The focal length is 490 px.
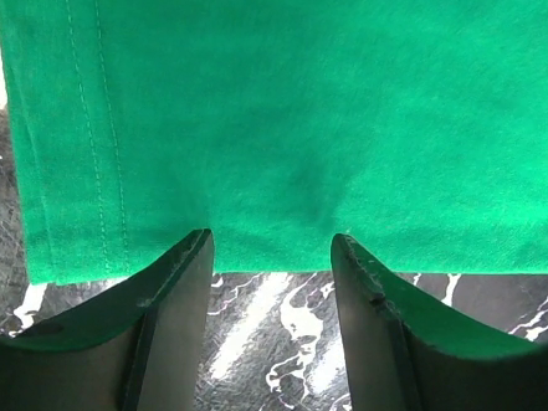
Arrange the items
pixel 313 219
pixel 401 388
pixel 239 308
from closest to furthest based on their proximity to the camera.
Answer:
pixel 401 388 < pixel 313 219 < pixel 239 308

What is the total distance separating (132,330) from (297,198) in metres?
0.087

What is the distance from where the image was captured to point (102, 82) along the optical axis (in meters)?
0.120

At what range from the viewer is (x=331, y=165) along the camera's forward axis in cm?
14.8

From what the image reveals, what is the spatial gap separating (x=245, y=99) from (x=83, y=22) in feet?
0.143

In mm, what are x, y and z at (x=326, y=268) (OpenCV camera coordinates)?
(19, 22, 174)

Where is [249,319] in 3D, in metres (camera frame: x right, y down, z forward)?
(-0.010, 0.045, 0.195)

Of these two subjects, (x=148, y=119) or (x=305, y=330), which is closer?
(x=148, y=119)

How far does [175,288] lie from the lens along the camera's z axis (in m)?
0.100

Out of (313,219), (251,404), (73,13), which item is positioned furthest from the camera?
(251,404)

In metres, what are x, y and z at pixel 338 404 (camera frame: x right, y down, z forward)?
(0.033, 0.101, 0.251)

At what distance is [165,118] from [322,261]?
0.249ft

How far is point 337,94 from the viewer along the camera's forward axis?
13.4cm

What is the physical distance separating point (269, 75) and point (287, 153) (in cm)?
2.6

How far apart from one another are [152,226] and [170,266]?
0.141 feet

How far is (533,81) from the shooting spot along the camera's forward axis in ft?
0.461

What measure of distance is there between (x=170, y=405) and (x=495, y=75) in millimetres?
121

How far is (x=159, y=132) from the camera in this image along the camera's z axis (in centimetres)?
13.1

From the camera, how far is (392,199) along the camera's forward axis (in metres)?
0.160

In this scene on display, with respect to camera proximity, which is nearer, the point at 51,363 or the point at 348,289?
the point at 51,363

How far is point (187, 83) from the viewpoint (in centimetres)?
12.3

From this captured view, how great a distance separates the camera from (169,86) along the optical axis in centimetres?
12.3

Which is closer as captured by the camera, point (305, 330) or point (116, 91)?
point (116, 91)
